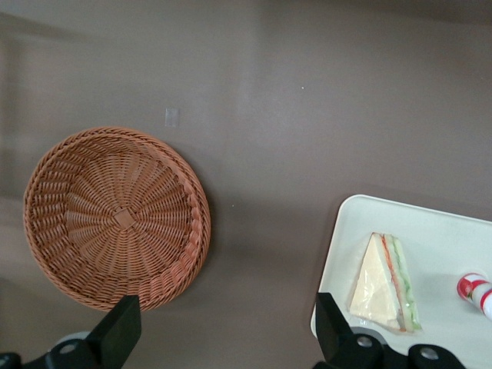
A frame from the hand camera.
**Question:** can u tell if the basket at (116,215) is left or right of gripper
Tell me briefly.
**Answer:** I'd say left.

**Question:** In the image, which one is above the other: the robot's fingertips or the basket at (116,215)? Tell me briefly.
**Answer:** The basket at (116,215) appears above the robot's fingertips in the image.

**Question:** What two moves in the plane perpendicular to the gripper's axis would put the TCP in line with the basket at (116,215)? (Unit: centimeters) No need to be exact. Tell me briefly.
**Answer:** It's 21 cm left and 5 cm down.

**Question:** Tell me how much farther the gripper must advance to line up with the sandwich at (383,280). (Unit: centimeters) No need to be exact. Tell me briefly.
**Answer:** Around 29 cm forward.

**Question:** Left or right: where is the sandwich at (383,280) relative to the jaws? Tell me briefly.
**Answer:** Going by the photo, right.

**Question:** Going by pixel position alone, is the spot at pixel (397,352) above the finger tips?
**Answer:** No.

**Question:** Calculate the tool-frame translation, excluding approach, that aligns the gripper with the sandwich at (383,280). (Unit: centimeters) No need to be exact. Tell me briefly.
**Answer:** The gripper should go 23 cm right and 14 cm down.

